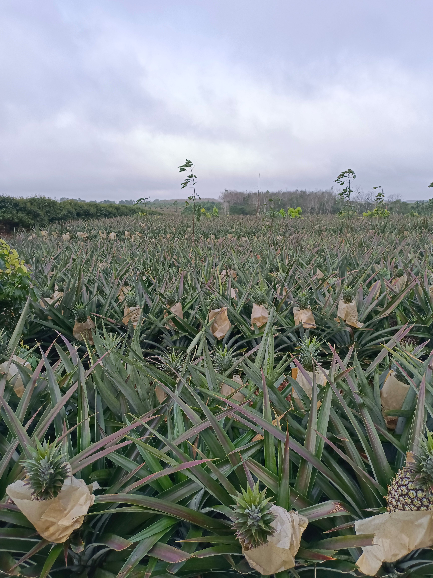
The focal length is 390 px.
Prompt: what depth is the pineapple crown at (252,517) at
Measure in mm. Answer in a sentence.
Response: I'd say 841 mm.

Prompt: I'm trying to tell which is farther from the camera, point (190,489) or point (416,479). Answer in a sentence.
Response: Point (190,489) is further.

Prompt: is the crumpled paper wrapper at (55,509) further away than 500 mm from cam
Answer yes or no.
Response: Yes.

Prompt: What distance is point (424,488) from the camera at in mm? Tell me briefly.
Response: About 864 mm from the camera.

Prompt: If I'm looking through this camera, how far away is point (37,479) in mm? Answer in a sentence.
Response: It's roughly 888 mm from the lens.

